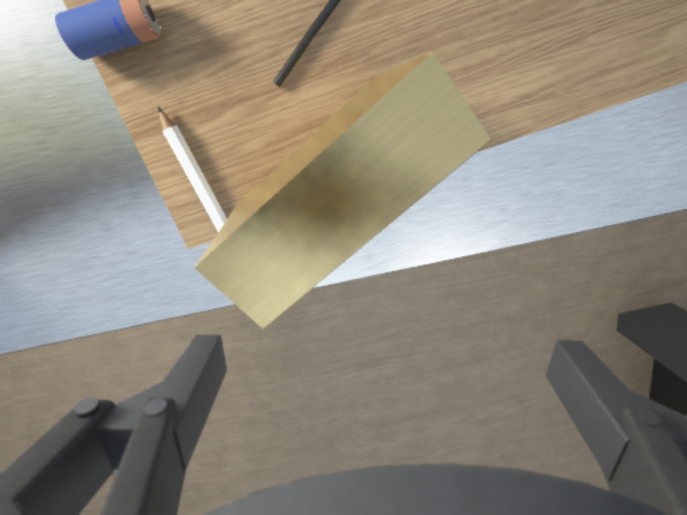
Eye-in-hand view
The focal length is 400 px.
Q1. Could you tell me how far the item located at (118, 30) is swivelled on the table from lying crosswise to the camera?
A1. 16°

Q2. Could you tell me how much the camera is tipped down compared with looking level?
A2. 68°

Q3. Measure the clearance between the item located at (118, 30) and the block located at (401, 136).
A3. 10.5 cm

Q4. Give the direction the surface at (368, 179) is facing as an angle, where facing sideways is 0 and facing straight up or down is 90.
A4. 90°

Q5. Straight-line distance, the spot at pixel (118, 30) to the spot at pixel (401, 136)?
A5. 18.7 cm

